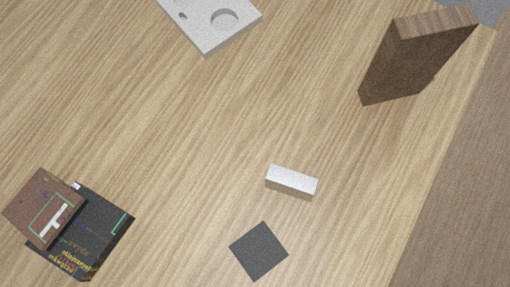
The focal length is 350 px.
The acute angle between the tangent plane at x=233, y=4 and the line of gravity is 90 degrees.
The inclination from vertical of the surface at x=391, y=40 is 0 degrees.
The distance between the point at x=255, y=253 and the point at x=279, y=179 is 10.7 centimeters.
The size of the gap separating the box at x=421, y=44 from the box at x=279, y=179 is 15.0 centimeters.
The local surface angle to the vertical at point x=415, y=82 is 0 degrees.
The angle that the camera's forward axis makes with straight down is 20 degrees.
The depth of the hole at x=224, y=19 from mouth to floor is 1.4 centimeters.
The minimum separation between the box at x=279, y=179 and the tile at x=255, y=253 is 4.6 centimeters.
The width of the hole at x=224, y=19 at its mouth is 4.4 centimeters.
